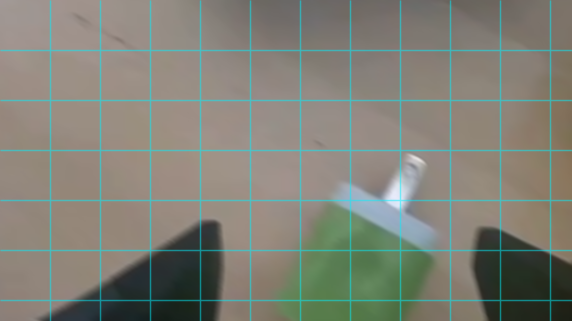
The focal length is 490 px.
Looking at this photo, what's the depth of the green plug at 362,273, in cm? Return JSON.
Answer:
{"value_cm": 12.2}
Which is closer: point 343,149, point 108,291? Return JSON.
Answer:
{"value": "point 108,291"}
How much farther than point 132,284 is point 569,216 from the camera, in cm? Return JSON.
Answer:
{"value_cm": 7.7}
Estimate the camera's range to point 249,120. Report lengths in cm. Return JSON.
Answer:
{"value_cm": 16.8}
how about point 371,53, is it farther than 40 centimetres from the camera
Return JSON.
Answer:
{"value": false}
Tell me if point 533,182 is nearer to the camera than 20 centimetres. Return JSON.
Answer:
{"value": true}
